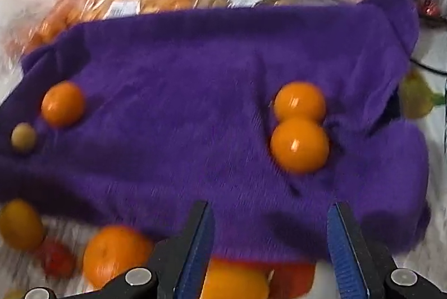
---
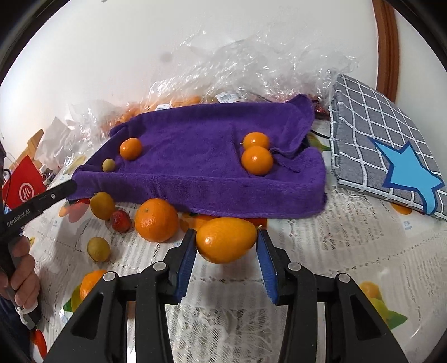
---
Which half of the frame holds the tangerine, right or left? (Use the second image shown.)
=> left
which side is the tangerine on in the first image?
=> right
